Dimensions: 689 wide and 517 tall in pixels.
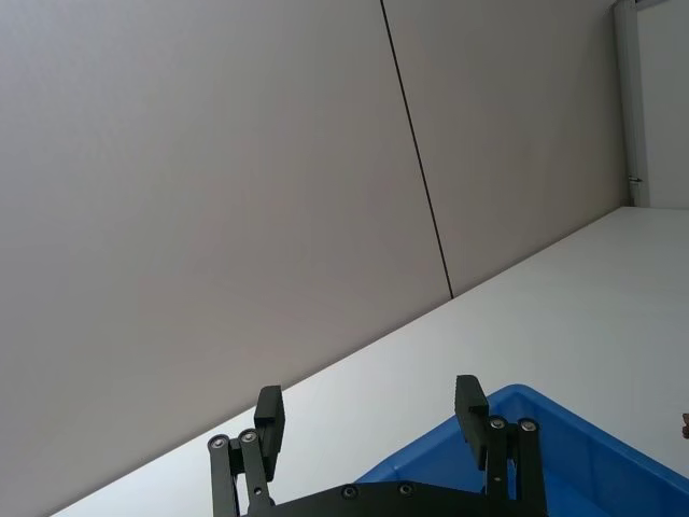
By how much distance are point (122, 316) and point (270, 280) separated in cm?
16.8

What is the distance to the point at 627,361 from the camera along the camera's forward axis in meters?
0.422

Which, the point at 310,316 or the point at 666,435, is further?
the point at 310,316

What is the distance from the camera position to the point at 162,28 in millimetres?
434

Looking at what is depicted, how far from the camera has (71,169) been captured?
417 mm

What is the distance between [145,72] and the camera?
1.423 feet

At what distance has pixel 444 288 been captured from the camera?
0.651 metres

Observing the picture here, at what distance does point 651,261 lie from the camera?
593mm

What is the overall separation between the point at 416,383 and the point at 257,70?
1.316ft

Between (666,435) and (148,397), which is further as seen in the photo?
(148,397)

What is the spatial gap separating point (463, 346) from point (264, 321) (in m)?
0.250

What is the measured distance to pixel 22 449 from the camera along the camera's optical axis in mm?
425

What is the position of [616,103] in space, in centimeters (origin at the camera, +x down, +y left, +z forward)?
(-26.6, -48.6, 75.6)

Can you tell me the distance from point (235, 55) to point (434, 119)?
0.280 meters

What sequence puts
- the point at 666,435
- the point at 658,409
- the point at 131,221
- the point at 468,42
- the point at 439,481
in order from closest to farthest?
the point at 439,481 → the point at 666,435 → the point at 658,409 → the point at 131,221 → the point at 468,42

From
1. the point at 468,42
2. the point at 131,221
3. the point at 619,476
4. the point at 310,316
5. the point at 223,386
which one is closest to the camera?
the point at 619,476

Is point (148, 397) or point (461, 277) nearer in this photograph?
point (148, 397)

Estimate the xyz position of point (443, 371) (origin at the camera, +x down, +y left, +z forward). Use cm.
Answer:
(13.8, -11.2, 49.2)

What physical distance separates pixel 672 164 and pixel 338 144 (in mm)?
589

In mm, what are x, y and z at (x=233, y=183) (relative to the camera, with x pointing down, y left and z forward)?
(-79, 131, 490)

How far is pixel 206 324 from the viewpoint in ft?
1.630

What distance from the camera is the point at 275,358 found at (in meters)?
0.541

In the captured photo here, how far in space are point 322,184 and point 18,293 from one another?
1.119ft
